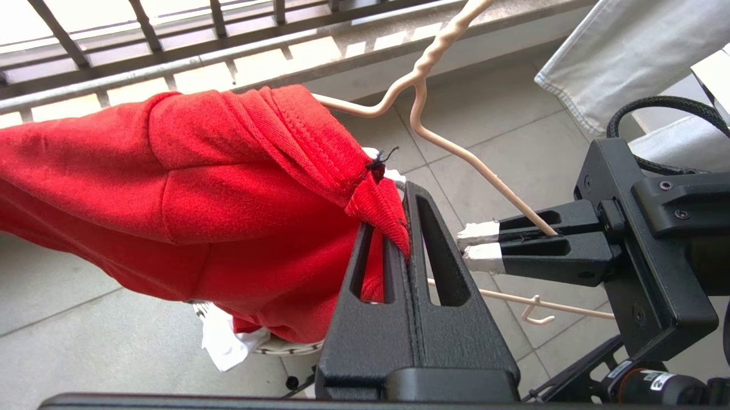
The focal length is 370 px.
In this image, the depth of point (x=88, y=46) is roughly 69 cm.
From the viewpoint of this photo, point (x=95, y=279) is 87 cm away.
Along the camera's viewing axis, point (x=566, y=144) is 124 cm out.
From the lens, point (x=471, y=93) is about 125 cm away.
